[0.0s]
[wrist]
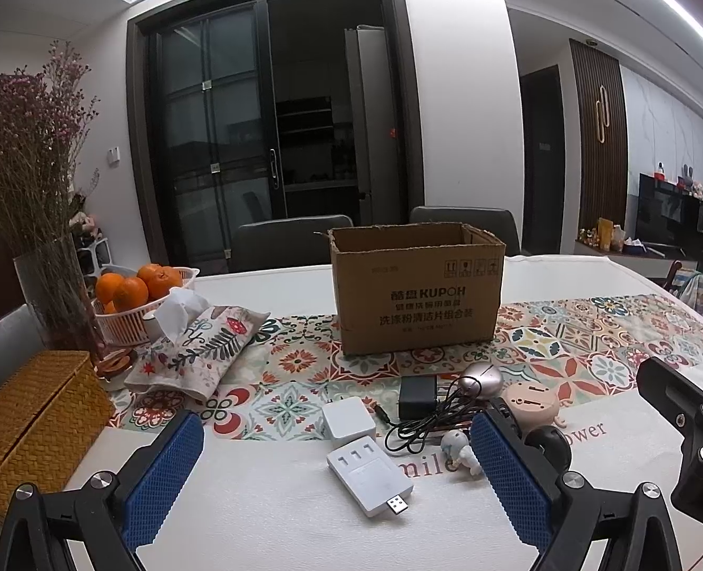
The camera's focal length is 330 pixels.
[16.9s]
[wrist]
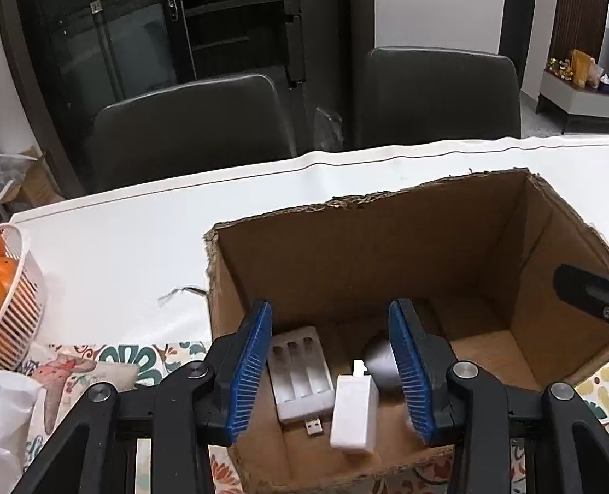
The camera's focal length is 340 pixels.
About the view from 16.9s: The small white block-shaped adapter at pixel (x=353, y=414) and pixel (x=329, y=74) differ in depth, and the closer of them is the small white block-shaped adapter at pixel (x=353, y=414).
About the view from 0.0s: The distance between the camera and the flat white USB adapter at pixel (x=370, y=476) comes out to 24.1 cm.
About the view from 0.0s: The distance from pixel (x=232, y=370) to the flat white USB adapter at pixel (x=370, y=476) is 26.8 cm.
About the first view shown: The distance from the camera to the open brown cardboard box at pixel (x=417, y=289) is 40.7 cm.
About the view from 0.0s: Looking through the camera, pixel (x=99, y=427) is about 29.5 cm away.
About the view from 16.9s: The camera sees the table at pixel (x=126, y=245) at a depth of 41.3 cm.
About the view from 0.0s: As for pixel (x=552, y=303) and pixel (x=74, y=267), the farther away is pixel (x=552, y=303).
